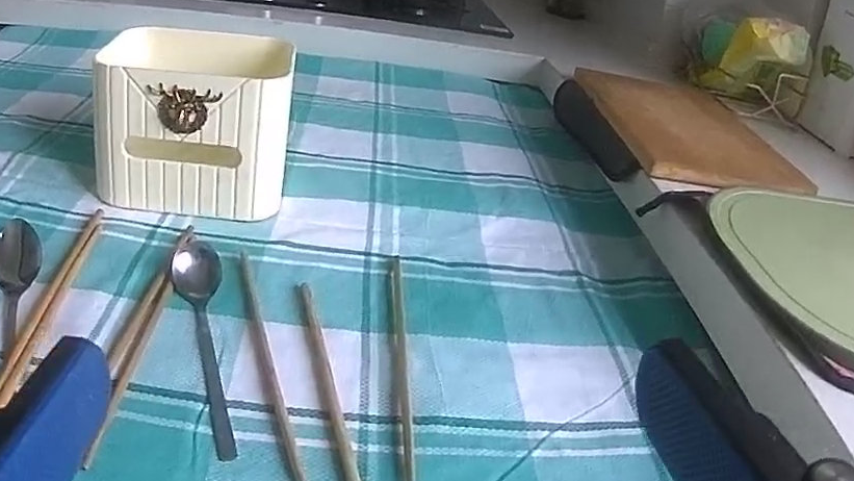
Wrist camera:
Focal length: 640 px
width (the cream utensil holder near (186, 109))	15.8 centimeters
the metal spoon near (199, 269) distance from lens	42.9 centimeters
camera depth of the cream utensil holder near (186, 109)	47.7 centimeters
